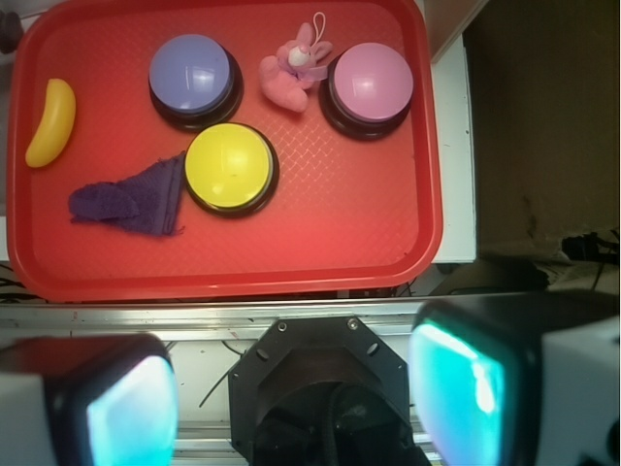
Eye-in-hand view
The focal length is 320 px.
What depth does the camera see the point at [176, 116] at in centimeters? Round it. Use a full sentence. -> The distance between the lens and the point at [176, 116] is 27 centimetres.
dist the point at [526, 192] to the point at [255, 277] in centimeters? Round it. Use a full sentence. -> A string stretched from the point at [526, 192] to the point at [255, 277] would measure 27 centimetres.
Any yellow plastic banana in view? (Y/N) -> Y
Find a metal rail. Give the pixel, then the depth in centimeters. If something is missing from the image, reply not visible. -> [243, 310], 28 centimetres
